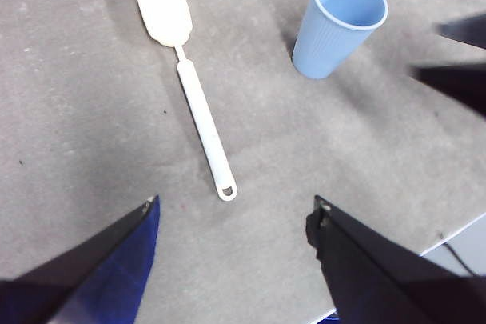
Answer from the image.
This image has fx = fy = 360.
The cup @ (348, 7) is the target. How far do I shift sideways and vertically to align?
Approximately 12.8 cm right and 6.3 cm up.

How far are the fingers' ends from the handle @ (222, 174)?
Distance is 23.7 cm.

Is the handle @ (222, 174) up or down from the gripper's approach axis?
You'd move down.

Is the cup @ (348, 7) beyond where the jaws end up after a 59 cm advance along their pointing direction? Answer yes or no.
no

